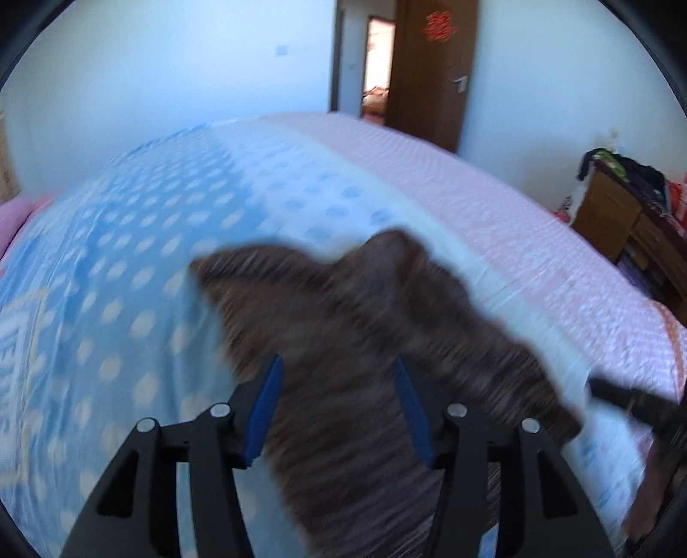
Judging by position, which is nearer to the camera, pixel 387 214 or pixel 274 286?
pixel 274 286

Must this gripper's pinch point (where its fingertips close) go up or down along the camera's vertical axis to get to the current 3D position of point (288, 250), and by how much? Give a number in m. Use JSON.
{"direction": "up", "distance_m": 0.075}

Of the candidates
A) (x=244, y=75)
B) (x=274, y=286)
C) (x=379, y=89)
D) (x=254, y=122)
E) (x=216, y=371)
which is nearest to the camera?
(x=216, y=371)

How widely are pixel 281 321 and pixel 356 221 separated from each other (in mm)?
196

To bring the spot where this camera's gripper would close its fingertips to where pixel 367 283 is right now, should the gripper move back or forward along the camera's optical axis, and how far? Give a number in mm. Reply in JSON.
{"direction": "forward", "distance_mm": 98}

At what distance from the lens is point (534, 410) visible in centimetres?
14.9

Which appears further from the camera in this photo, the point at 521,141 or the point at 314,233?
the point at 521,141

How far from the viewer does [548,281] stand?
0.950 feet

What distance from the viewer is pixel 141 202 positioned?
0.382m

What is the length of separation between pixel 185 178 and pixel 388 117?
8.431ft

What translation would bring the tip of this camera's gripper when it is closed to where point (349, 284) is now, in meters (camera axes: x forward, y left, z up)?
(0.096, -0.012, 0.041)

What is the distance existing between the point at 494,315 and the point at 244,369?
0.249m

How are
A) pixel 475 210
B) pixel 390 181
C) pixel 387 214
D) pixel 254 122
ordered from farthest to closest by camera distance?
1. pixel 254 122
2. pixel 390 181
3. pixel 475 210
4. pixel 387 214

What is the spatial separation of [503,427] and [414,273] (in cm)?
18.8

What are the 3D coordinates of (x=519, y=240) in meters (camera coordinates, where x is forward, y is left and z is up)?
(0.357, -0.311, 0.087)

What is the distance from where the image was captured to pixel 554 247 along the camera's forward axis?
0.359m

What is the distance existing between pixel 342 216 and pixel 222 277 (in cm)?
18.4

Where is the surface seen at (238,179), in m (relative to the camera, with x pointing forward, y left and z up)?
(0.423, 0.177, 0.205)

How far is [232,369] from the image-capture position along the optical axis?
0.183 meters

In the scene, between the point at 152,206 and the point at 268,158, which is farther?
the point at 268,158

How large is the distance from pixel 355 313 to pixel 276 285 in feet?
0.242

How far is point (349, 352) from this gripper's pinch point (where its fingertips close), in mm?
59

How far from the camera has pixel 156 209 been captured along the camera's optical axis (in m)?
0.363

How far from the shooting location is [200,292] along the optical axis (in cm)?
24.2

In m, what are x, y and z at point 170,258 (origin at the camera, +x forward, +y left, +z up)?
(0.279, 0.205, 0.042)

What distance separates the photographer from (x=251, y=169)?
460 mm

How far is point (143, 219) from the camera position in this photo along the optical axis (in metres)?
0.342
